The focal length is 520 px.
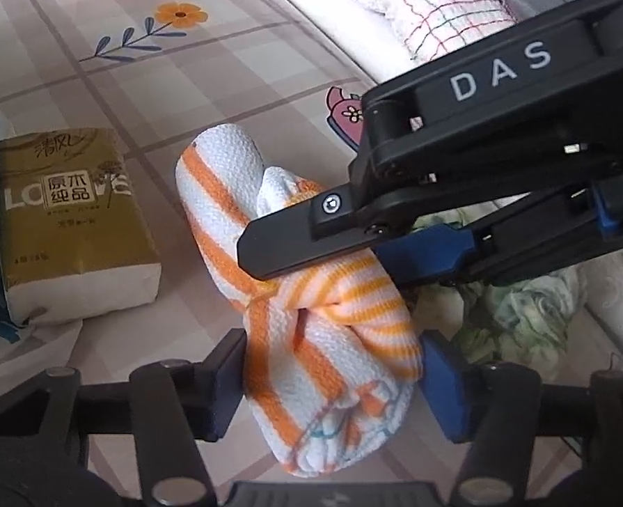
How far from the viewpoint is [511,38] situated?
0.098 m

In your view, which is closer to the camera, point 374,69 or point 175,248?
point 175,248

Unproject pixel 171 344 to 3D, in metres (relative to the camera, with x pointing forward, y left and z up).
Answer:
(0.199, 0.055, -0.036)

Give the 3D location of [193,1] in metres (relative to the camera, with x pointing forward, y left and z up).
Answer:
(0.363, 0.093, 0.193)

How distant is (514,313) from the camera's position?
0.193m

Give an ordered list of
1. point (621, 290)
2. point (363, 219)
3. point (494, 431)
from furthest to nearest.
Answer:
point (621, 290), point (363, 219), point (494, 431)

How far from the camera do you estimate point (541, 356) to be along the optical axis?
185 mm

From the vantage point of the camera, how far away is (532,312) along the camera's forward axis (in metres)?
0.190

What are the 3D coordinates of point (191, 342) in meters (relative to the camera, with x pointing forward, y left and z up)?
(0.201, 0.047, -0.035)

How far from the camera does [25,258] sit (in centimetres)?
15.8

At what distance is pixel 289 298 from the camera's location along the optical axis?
0.537 feet

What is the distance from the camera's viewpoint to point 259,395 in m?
0.153

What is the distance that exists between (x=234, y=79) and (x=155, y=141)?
0.077m

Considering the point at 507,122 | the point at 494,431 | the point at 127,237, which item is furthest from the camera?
the point at 127,237

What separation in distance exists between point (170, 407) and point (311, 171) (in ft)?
0.664

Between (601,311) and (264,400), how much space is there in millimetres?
177

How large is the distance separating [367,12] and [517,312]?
251 millimetres

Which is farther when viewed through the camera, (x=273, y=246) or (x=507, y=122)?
(x=273, y=246)

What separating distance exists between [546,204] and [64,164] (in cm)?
18.1

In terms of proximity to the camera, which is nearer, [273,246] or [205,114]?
[273,246]

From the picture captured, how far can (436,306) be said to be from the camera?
0.194 meters

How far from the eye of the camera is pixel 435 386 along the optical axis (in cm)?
12.3

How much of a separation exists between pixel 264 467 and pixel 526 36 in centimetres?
15.9
